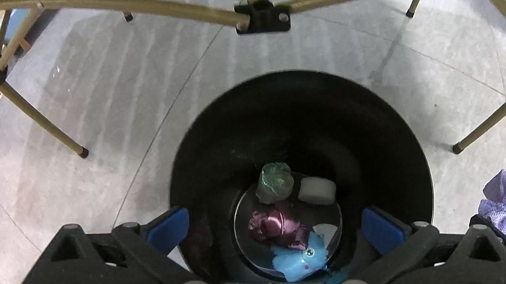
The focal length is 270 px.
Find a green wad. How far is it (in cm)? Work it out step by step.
Position in the image: (276, 183)
Opposite edges: (271, 203), (279, 162)
Apparent size = √((279 - 271)² + (203 - 162)²) = 42 px
True size ≈ 6.9 cm
Distance = focal length × true size / apparent size = 270 × 6.9 / 42 = 44.4 cm
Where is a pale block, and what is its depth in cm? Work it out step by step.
Position in the image: (317, 191)
Opposite edges: (300, 188), (335, 194)
Apparent size = √((335 - 300)² + (194 - 188)²) = 36 px
True size ≈ 5.8 cm
Distance = focal length × true size / apparent size = 270 × 5.8 / 36 = 43.5 cm
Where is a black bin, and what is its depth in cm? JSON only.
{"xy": [405, 154], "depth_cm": 23.3}
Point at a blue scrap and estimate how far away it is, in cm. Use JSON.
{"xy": [301, 263], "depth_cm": 38.1}
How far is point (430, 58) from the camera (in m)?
0.610
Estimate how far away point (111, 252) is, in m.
0.078
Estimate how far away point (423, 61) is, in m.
0.605
